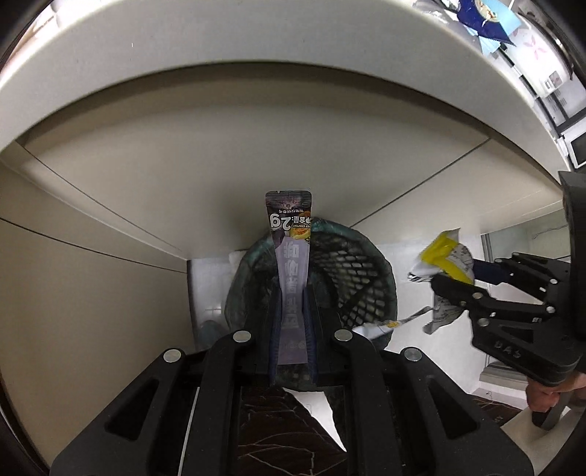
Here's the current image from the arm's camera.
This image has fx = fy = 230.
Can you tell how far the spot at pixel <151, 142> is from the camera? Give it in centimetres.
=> Around 12.3 cm.
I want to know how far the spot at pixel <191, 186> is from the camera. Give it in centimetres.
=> Around 20.1 cm.
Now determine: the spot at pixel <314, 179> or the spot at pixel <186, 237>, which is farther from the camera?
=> The spot at pixel <186, 237>.
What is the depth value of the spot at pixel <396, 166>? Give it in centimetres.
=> Around 20.0 cm.
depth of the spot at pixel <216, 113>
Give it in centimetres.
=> Around 11.2 cm.
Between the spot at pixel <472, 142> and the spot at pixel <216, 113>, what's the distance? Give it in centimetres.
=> Around 21.5 cm.
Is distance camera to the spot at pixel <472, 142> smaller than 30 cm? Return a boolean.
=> True
